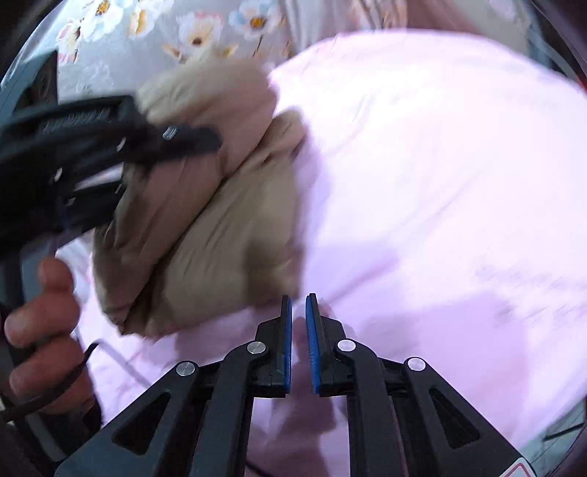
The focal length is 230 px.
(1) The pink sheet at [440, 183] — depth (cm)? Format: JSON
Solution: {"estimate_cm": 12.5}
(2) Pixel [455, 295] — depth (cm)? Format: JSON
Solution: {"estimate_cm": 9.1}
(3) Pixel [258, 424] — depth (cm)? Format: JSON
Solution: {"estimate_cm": 10.0}
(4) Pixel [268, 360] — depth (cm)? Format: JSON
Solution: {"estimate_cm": 7.5}
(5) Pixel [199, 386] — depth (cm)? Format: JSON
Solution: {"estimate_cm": 6.1}
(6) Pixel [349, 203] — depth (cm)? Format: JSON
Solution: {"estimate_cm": 15.2}
